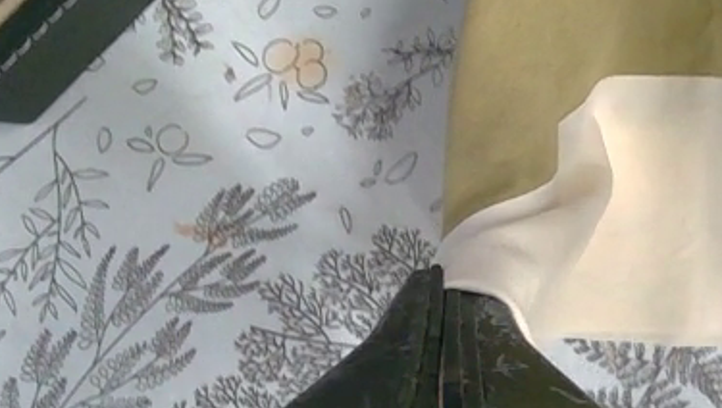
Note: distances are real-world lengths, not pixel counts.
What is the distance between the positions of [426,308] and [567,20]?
4.59 inches

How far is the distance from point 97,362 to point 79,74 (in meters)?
0.078

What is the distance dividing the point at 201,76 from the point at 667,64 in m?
0.129

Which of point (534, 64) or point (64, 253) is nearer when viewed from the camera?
point (534, 64)

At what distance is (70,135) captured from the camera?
0.232 meters

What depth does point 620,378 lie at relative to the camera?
23.5cm

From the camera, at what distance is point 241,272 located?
23.4cm

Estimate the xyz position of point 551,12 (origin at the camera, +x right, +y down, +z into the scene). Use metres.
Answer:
(0.048, -0.048, 0.201)

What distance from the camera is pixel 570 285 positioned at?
22.9 centimetres

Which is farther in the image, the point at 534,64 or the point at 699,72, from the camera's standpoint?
the point at 699,72

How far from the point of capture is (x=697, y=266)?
230 mm

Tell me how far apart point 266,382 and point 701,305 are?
0.413ft

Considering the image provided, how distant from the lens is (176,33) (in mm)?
230

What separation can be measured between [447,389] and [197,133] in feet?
0.514

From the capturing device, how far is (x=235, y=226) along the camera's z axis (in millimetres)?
233

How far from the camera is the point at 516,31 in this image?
0.192 meters

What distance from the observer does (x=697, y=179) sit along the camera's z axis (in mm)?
227

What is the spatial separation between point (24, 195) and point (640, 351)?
0.176 m

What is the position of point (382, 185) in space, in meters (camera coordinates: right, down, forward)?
(0.007, -0.005, 0.232)

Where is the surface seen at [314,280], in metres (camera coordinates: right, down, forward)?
(-0.012, 0.021, 0.234)

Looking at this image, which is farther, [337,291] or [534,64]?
[337,291]
